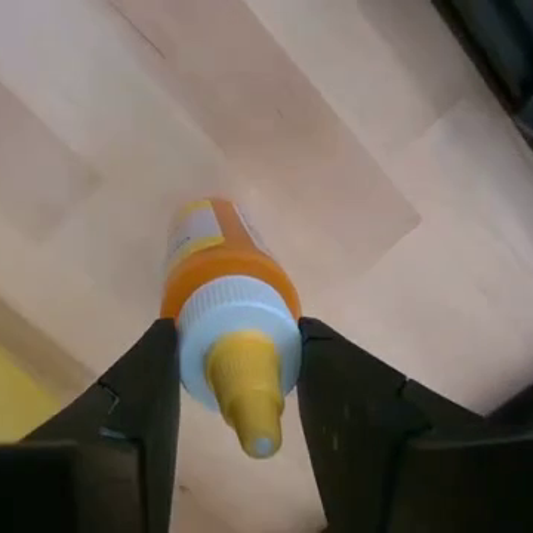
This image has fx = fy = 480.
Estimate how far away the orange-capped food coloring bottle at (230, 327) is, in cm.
9.8
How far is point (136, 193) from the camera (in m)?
0.20
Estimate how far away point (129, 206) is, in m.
0.21
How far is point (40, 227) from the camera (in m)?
0.21
